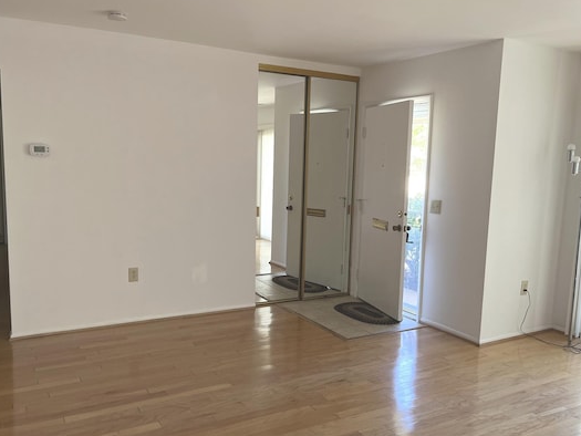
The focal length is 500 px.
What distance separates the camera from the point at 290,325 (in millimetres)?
4548

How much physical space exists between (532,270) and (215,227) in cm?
291

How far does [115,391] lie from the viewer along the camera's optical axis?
10.4 feet

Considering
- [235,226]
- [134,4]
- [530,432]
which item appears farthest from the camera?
[235,226]

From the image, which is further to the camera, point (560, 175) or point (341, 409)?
point (560, 175)

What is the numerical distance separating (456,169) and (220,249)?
228 cm

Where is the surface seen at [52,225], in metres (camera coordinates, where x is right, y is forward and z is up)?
(-1.91, 4.10, -0.06)

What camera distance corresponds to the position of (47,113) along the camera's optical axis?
4004mm

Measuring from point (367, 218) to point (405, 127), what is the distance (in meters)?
1.08

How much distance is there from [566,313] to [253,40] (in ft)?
12.1

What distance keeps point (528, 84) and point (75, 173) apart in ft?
12.3

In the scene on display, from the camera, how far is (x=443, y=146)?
4.44 meters

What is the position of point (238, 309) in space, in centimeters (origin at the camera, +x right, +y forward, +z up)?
(-51, 496, -90)

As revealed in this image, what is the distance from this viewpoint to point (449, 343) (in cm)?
417

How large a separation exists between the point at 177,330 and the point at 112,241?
0.94 m

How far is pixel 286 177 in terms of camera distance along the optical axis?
21.5 ft

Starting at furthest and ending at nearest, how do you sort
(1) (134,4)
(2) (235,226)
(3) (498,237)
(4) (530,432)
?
(2) (235,226) > (3) (498,237) > (1) (134,4) > (4) (530,432)

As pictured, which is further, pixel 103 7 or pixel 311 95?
pixel 311 95

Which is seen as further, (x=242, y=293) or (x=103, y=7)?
(x=242, y=293)

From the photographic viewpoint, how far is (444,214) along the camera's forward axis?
14.6 ft

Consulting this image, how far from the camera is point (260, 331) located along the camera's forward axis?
4360 millimetres

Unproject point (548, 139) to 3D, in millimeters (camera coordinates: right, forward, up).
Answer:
(2226, 4288, 673)

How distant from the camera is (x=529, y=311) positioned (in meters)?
4.44
